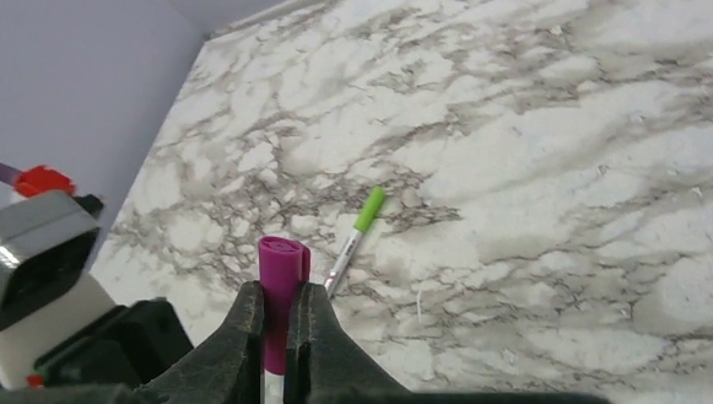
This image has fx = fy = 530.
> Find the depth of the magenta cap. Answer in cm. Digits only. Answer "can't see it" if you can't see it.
13.4
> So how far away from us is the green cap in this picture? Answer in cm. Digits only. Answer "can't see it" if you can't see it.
46.8
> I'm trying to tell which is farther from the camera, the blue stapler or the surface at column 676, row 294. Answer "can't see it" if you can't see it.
can't see it
